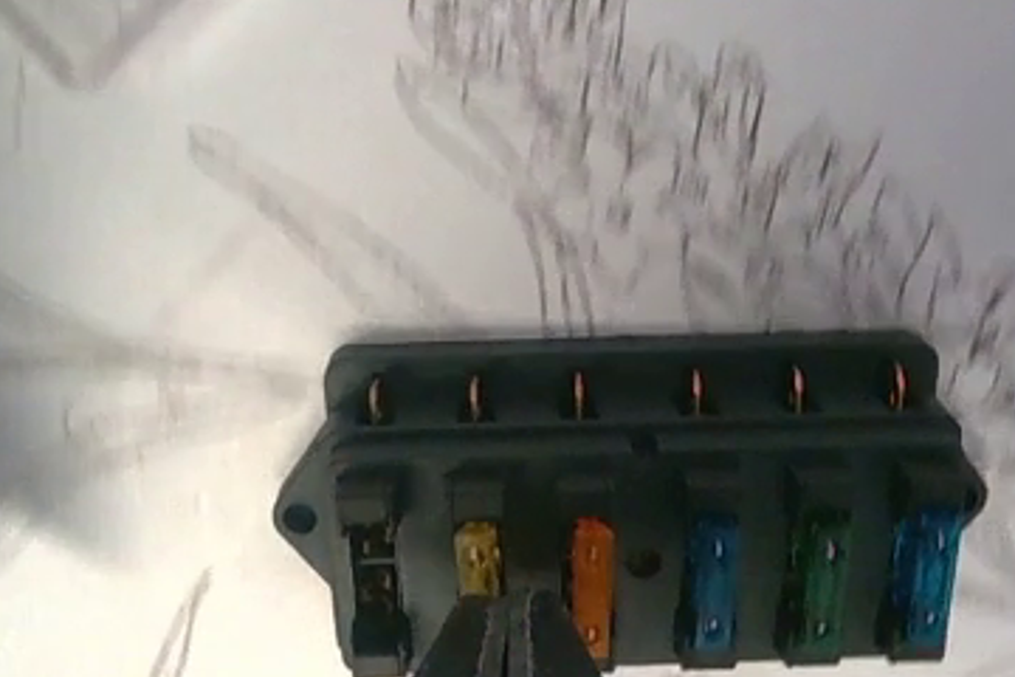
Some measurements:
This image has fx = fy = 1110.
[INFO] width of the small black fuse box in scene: 1.9 inches
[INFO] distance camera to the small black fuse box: 6.0 inches
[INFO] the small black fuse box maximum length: 4.1 inches
